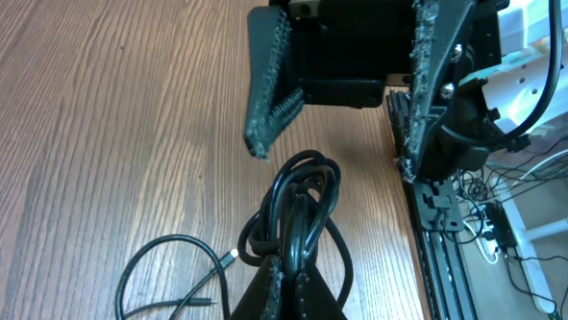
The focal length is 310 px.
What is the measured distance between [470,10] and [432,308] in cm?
38.0

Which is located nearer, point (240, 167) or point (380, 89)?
point (380, 89)

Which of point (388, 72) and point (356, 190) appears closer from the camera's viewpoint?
point (388, 72)

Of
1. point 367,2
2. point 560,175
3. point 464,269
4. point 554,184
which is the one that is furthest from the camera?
point 554,184

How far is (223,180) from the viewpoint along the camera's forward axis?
0.414 meters

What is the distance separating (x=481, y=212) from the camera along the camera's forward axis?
1491mm

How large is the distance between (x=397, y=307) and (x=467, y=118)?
0.805 ft

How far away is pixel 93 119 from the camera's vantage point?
0.414 metres

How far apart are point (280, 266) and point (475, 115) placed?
13.56 inches

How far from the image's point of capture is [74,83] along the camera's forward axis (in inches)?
17.02

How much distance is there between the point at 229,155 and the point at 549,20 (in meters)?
0.357

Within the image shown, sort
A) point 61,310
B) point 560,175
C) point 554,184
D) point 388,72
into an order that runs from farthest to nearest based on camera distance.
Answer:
1. point 554,184
2. point 560,175
3. point 61,310
4. point 388,72

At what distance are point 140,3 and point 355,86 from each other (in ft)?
1.624

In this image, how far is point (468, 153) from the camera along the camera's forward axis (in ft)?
1.169

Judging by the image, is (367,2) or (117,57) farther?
(117,57)

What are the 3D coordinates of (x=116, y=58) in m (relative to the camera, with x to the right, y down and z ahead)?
(-0.247, -0.150, 0.467)

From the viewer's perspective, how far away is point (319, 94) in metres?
0.200

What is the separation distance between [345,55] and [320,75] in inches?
0.80

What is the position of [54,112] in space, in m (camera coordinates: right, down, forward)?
(-0.294, -0.060, 0.406)

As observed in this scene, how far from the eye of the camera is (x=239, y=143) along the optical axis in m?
0.446

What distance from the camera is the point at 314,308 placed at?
62 mm

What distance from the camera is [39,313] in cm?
30.7

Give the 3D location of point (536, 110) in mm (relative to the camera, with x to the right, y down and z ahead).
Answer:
(247, -49, 294)
